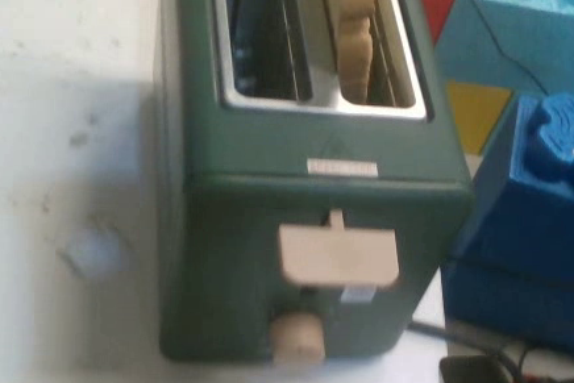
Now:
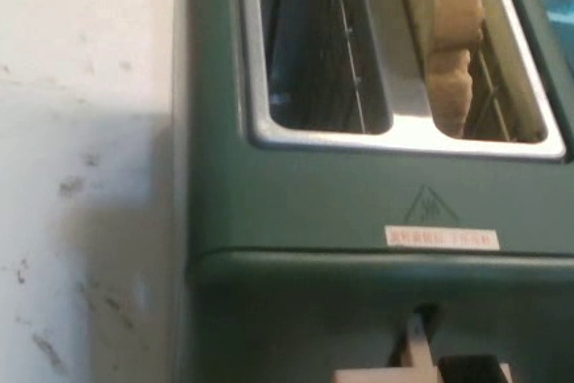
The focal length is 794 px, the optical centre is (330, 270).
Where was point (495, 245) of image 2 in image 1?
[375, 173]
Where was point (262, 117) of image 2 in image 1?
[229, 88]
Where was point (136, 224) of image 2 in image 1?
[129, 169]
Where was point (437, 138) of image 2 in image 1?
[343, 104]
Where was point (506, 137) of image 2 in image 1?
[391, 104]
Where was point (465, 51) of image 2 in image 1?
[362, 48]
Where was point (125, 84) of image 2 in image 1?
[115, 59]
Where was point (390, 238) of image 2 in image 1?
[310, 167]
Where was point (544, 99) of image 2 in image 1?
[414, 74]
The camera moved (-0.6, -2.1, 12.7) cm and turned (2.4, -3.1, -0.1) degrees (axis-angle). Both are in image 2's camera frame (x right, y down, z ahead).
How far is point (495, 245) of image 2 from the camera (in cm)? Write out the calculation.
In image 1: (375, 173)
Lens distortion: small
Corrected for the turn = (375, 173) rotated by (-2.4, 3.1, 0.1) degrees = (418, 206)
Parallax in x = 418 - 495 = -77 px
Pixels from centre = 418 - 330 = 88 px
Depth = (focal length · move right - pixels from centre · move ahead) / parallax = (794 · (-0.6) - 88 · 12.7) / (-77) = (-476.4 - 1117.6) / (-77) = -1594 / (-77) = 20.7 cm
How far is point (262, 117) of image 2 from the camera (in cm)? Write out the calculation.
In image 1: (229, 88)
Lens distortion: small
Corrected for the turn = (229, 88) rotated by (-2.4, 3.1, 0.1) degrees = (273, 123)
Parallax in x = 273 - 262 = 11 px
Pixels from centre = 273 - 330 = -57 px
Depth = (focal length · move right - pixels from centre · move ahead) / parallax = (794 · (-0.6) - (-57) · 12.7) / 11 = (-476.4 - (-723.9)) / 11 = 247.5 / 11 = 22.5 cm
